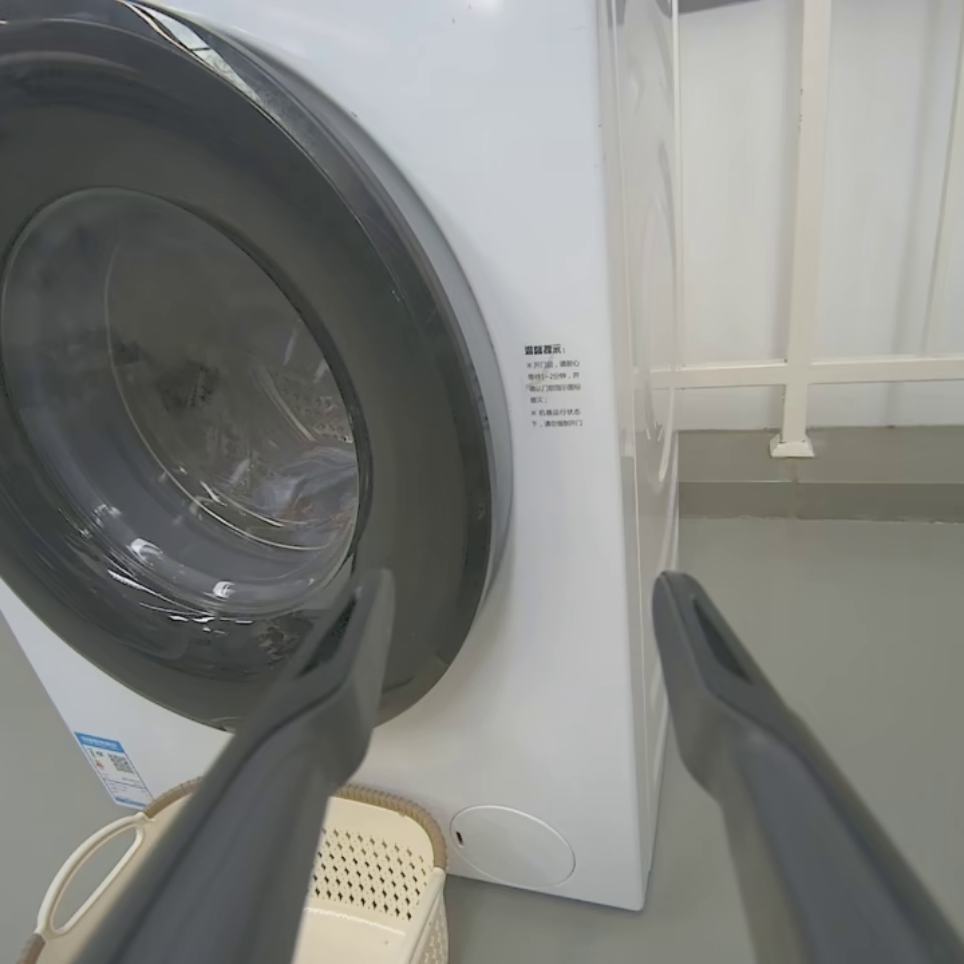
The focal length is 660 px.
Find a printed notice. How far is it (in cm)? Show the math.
Pixel: (553, 370)
Opposite edges: (554, 344), (554, 429)
Apparent size = 429 - 344 = 85 px
True size ≈ 4.5 cm
Distance = focal length · true size / apparent size = 660 · 4.5 / 85 = 34.9 cm
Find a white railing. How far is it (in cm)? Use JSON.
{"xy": [798, 370], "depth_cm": 109.5}
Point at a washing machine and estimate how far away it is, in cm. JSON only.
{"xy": [244, 243], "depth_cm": 33.4}
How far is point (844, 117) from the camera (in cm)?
94.4
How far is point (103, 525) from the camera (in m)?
0.508
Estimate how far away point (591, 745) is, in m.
0.452
